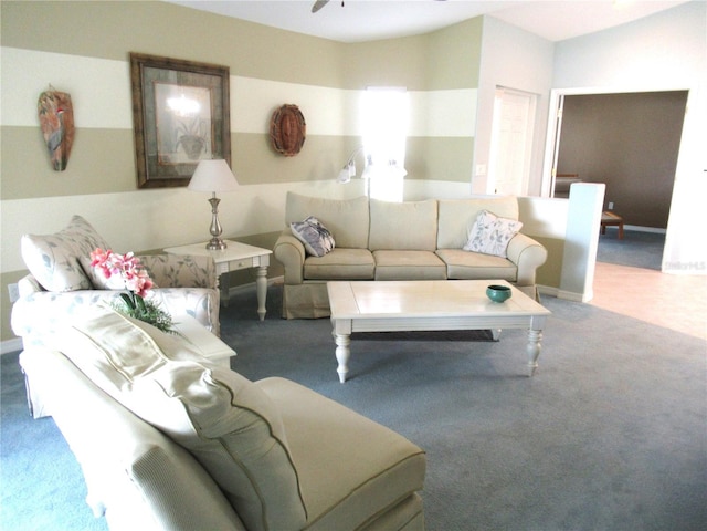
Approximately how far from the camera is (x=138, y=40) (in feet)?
12.2

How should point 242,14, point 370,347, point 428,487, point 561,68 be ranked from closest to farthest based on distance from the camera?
1. point 428,487
2. point 370,347
3. point 242,14
4. point 561,68

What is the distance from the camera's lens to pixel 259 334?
12.5 feet

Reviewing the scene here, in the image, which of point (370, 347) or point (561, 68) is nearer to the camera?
point (370, 347)

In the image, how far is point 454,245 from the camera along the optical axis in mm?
4664

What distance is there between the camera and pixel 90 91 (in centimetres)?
352

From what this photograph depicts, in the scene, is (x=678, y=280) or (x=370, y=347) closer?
(x=370, y=347)

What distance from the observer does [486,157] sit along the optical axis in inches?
216

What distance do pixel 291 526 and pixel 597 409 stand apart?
7.15 ft

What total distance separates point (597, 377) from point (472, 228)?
186 cm

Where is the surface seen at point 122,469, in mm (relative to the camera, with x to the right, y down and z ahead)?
(-449, 395, 975)

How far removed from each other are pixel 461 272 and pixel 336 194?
2.05 m

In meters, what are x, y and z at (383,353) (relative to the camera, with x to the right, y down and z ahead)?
(0.21, 0.61, 3.50)

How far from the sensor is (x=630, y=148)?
8.23 metres

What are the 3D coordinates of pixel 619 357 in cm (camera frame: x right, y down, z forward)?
(184, 64, 348)

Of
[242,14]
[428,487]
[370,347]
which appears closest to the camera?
[428,487]

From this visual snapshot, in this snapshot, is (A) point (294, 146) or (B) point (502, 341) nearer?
(B) point (502, 341)

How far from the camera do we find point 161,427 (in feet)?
3.49

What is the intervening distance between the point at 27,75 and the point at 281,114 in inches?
84.1

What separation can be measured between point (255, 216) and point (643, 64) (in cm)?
460

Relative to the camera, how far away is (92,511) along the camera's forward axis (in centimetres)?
195

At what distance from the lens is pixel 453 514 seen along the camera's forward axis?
1.97 m

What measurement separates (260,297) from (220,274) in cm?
37
